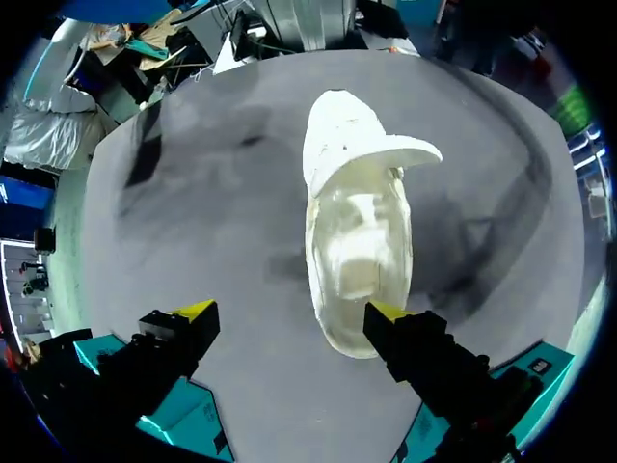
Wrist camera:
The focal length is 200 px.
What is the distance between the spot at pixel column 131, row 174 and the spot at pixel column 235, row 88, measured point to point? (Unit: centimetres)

28.9 centimetres.

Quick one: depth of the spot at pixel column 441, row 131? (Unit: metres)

0.226 metres.

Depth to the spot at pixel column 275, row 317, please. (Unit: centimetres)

24.5 centimetres.

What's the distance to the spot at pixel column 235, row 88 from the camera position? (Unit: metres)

0.288 metres.

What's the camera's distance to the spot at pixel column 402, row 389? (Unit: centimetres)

20.2 centimetres.

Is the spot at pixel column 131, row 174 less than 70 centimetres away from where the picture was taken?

Yes.

